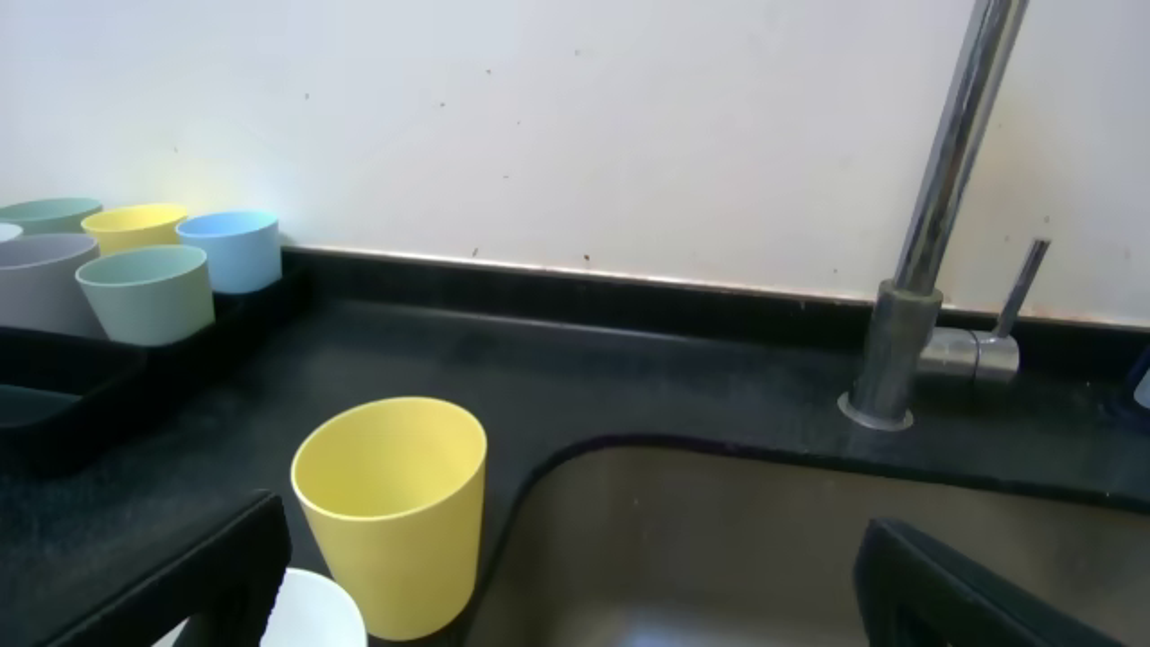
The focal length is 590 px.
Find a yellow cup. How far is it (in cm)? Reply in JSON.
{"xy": [389, 464], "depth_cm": 27.5}
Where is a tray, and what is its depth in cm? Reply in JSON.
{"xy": [110, 380], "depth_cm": 36.0}
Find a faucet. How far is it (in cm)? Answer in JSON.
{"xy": [908, 349], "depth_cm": 37.6}
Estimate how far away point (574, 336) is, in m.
0.52
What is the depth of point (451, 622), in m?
0.26
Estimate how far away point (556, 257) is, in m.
0.52
